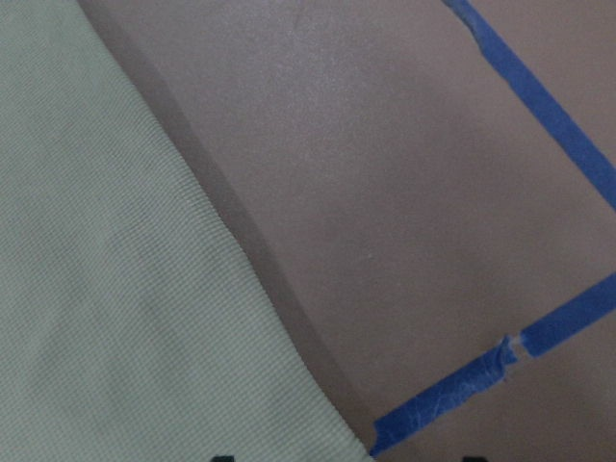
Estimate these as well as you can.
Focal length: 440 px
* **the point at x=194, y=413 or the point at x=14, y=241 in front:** the point at x=194, y=413
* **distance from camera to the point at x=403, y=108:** 7 inches
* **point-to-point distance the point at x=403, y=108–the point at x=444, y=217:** 2 inches
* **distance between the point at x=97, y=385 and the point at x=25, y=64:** 6 inches
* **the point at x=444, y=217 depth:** 7 inches
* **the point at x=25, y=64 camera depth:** 9 inches
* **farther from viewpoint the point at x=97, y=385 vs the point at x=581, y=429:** the point at x=97, y=385
